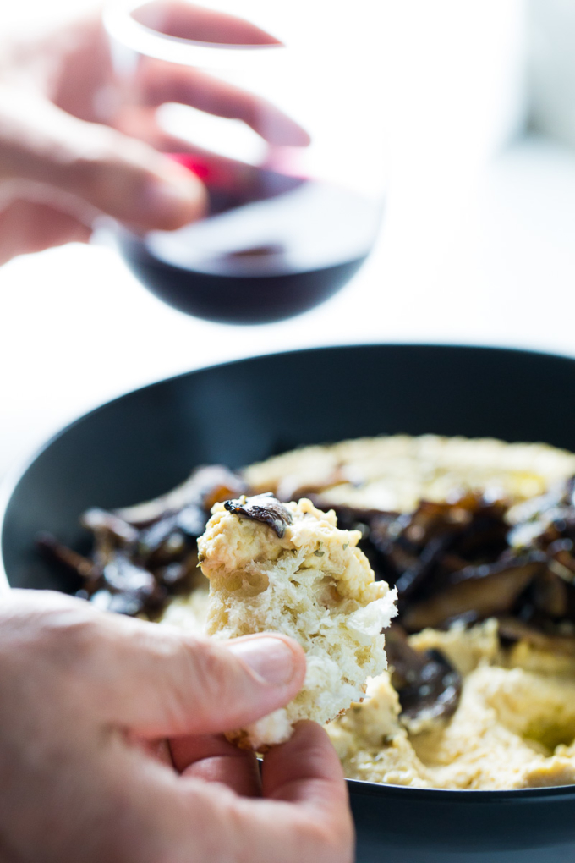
Looking at the torn bread piece and the sliced mushroom at (474,594), the one further back is the sliced mushroom.
From one end to the other, the sliced mushroom at (474,594) is roughly 5.4 centimeters.
A gripper closing on the torn bread piece needs an opening of about 4.3 centimeters.
